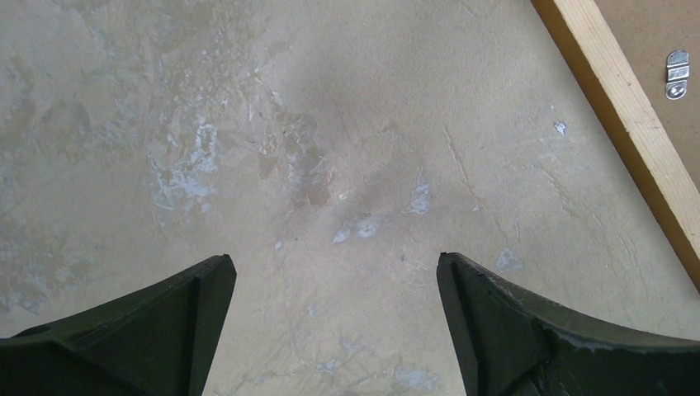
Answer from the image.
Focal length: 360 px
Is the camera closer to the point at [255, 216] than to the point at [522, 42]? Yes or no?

no

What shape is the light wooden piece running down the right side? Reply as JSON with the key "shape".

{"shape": "long straight bar"}

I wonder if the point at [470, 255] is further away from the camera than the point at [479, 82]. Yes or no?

yes

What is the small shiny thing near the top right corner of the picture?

It is a small silver metal clip fixed to a brown board.

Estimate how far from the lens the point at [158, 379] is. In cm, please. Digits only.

9.2

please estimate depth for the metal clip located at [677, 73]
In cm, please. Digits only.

18.4

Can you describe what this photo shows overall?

The view looks onto a worn, greyish-beige surface with pale patches and scuff marks. Two dark gripper fingers reach in from the bottom corners. Part of a wooden-edged board enters at the upper right, and nothing is held between the fingers.

